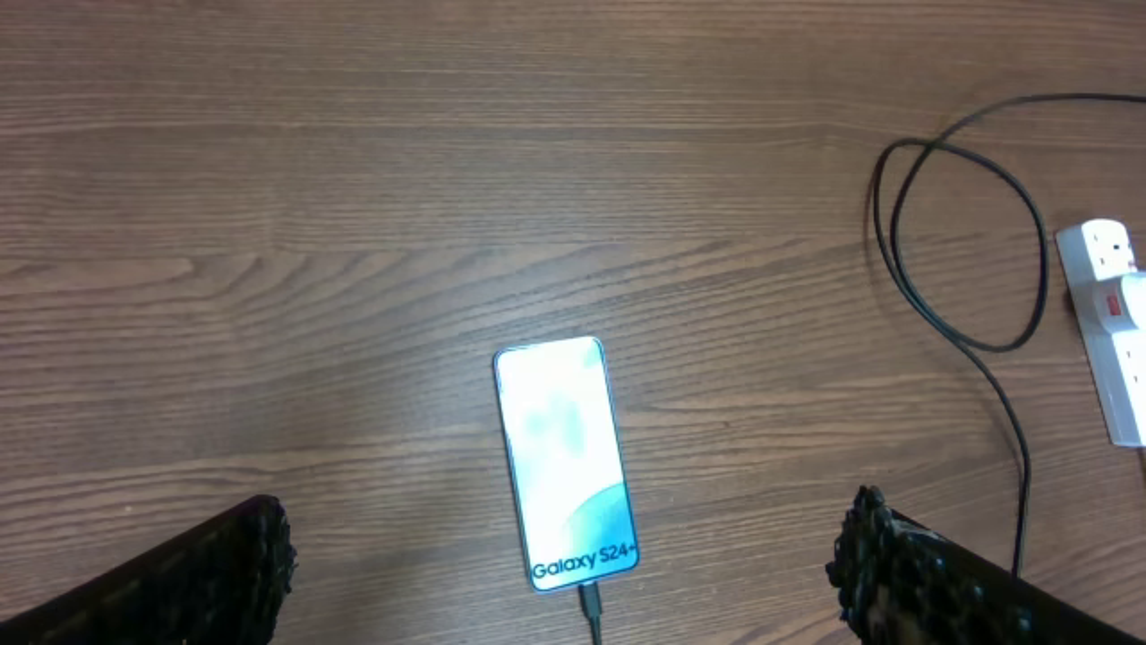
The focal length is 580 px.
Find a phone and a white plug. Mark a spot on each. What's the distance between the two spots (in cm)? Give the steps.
Phone: at (559, 420), depth ~ 38.9 cm
White plug: at (1103, 278), depth ~ 51.4 cm
Difference across the image ~ 49.3 cm
Depth difference = 51.4 - 38.9 = 12.5 cm
Straight-line distance = sqrt(difference across the image**2 + depth difference**2) = sqrt(49.3**2 + 12.5**2) = 50.9 cm
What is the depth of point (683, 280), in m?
0.441
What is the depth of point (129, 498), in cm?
32.7
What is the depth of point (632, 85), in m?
0.461
